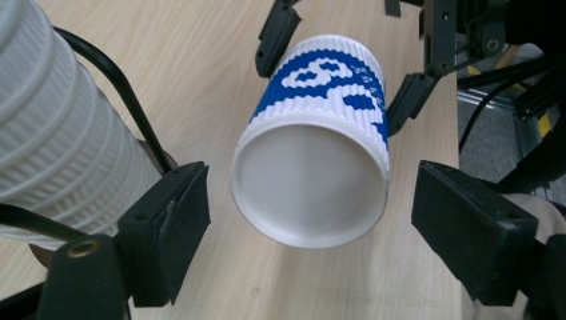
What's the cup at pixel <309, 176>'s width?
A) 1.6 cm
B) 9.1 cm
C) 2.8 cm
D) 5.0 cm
D)
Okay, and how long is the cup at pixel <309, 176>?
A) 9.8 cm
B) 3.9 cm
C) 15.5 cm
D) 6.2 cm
A)
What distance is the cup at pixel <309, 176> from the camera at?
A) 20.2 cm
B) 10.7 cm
B)
